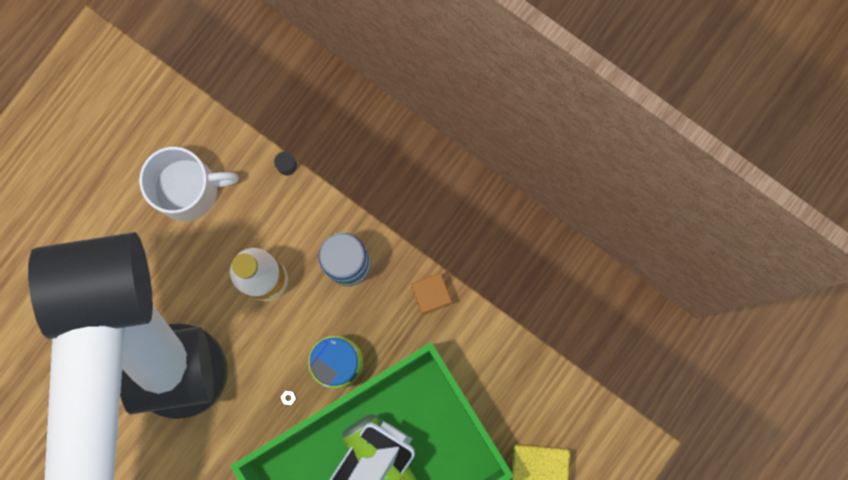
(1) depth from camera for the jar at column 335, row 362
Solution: 1.84 m
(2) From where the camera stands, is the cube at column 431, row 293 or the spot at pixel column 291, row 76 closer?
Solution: the cube at column 431, row 293
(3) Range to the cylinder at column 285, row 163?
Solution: 1.93 m
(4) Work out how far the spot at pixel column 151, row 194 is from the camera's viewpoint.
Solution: 1.92 m
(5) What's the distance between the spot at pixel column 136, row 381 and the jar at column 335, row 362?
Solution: 0.26 m
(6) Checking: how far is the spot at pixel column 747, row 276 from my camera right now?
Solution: 2.06 m
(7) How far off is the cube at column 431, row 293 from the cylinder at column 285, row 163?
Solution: 0.26 m
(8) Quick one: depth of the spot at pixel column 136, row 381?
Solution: 1.74 m
